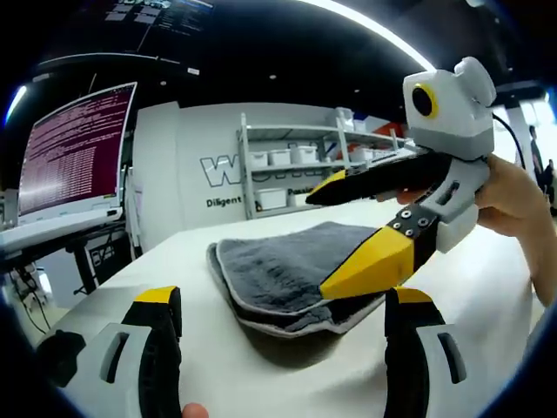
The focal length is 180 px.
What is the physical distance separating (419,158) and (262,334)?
0.641 ft

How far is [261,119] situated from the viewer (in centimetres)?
289.6

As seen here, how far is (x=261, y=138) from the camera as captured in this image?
2.74 m

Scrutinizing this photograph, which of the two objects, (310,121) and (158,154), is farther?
(310,121)

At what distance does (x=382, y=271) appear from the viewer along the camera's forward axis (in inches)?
2.78

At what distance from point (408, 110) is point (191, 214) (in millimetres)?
2817

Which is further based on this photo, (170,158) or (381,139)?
(381,139)

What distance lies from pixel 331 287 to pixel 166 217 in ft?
8.81

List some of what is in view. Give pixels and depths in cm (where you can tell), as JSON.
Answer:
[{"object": "white table", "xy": [487, 297]}, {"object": "towel", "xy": [291, 274], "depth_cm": 20.7}, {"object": "shelves", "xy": [296, 166], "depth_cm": 243.4}]

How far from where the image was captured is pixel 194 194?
2532 mm

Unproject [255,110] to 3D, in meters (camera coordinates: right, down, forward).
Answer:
(-0.462, -1.711, 2.853)

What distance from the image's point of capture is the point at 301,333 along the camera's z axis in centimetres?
10.2

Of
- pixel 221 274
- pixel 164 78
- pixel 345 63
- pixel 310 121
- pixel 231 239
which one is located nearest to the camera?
pixel 221 274

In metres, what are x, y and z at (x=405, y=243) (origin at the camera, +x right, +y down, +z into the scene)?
(0.057, 0.016, 0.070)

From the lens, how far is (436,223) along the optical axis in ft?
0.23

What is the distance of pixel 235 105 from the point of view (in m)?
2.73

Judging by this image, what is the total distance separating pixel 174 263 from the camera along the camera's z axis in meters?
0.36

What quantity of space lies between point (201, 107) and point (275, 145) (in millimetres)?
1450
